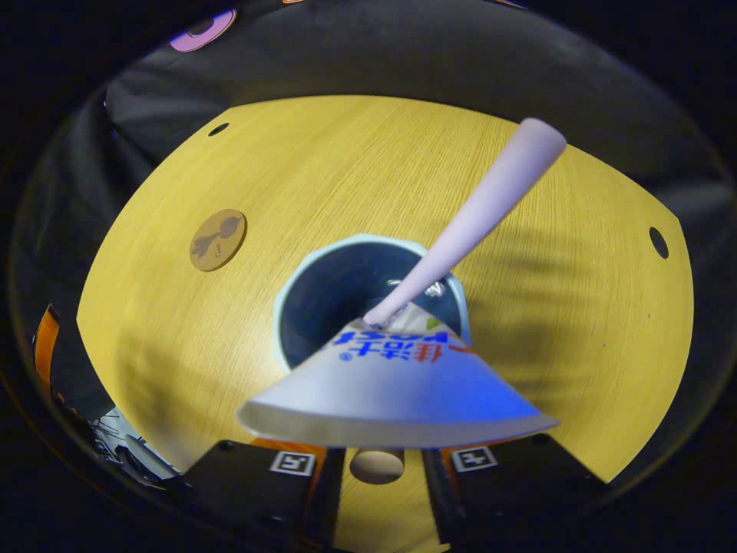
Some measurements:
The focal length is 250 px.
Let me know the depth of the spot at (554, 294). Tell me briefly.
The camera is 16.3 centimetres from the spot at (554, 294).
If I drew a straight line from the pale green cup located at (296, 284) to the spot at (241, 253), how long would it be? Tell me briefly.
About 16.5 centimetres, straight-line.
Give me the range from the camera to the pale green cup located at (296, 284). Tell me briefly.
That's 9.7 centimetres.
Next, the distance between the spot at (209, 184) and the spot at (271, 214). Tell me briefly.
It's about 15.7 centimetres.
